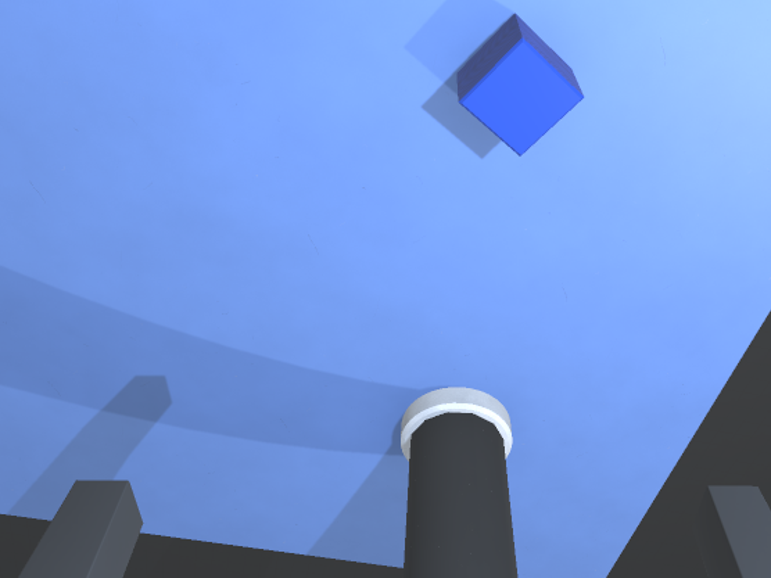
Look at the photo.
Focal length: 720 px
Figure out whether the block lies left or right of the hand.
right
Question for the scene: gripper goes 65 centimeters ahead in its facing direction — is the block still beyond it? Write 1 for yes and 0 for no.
0
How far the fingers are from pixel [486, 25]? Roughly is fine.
about 33 centimeters
